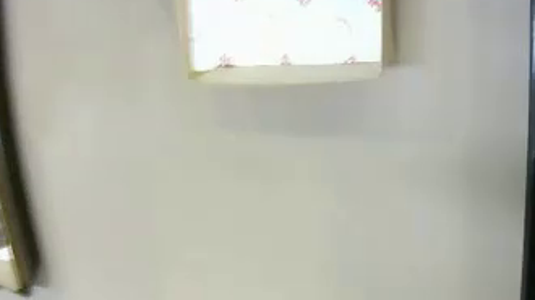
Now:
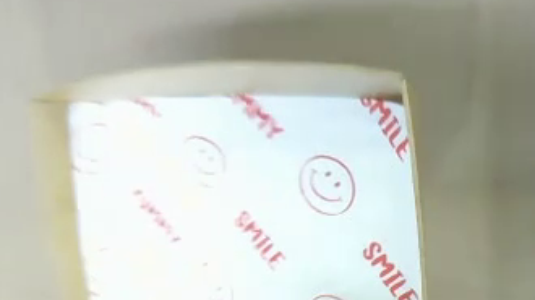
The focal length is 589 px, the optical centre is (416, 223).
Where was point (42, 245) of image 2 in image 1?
[115, 32]
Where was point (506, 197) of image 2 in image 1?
out of view
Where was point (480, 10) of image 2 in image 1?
out of view
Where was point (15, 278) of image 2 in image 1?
[92, 63]
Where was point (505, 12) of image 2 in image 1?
out of view
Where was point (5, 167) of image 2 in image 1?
out of view
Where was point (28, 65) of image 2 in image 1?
out of view
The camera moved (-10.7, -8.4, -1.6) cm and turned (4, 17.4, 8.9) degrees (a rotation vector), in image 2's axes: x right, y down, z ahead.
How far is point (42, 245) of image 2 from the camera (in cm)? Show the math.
Same point in image 1: (115, 32)
Lens distortion: too large to triangulate
Depth by eye ≈ 30.6 cm
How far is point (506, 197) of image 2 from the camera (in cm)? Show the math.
Same point in image 1: out of view, so can't triangulate
Depth by eye ≈ 27.9 cm
